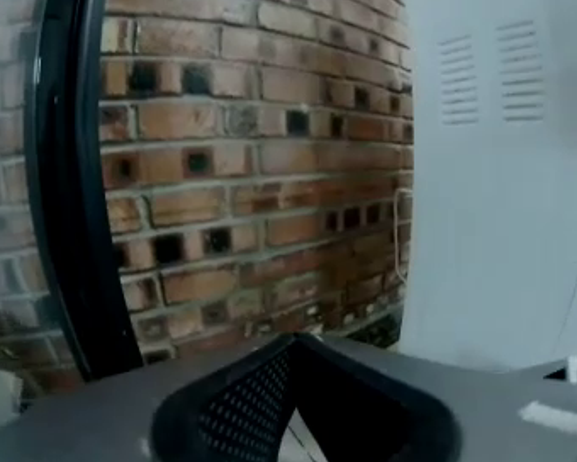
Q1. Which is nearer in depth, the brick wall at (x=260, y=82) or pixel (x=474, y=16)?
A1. Pixel (x=474, y=16)

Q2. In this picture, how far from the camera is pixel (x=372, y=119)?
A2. 48.5 cm

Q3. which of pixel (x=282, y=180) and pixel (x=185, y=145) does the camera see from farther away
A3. Pixel (x=282, y=180)

